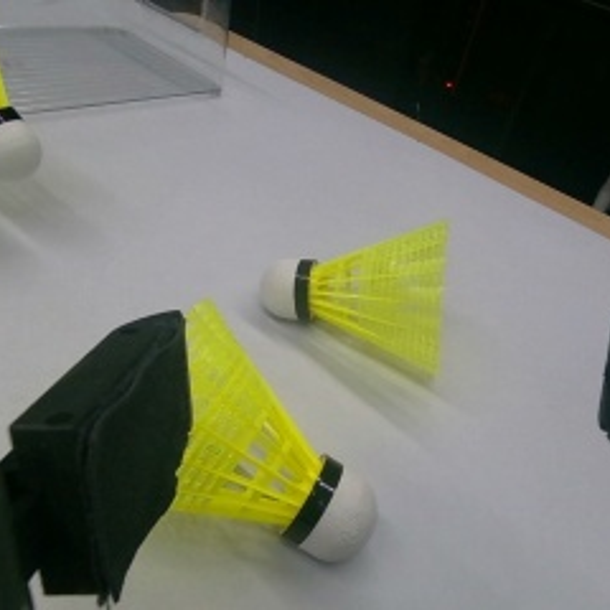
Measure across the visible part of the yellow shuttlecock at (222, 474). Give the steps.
Real size ≈ 3.8 cm
Endpoints: (181, 510), (289, 418)
Apparent size = sqrt((289 - 181)^2 + (510 - 418)^2) = 142 px
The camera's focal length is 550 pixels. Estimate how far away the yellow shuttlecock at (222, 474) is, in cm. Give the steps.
Depth = focal length * real size / apparent size = 550 * 3.8 / 142 = 14.7 cm
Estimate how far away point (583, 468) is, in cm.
22.1
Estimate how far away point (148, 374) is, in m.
0.077
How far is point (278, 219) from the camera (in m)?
0.312
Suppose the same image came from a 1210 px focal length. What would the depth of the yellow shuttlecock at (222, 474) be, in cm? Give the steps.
Depth = focal length * real size / apparent size = 1210 * 3.8 / 142 = 32.4 cm
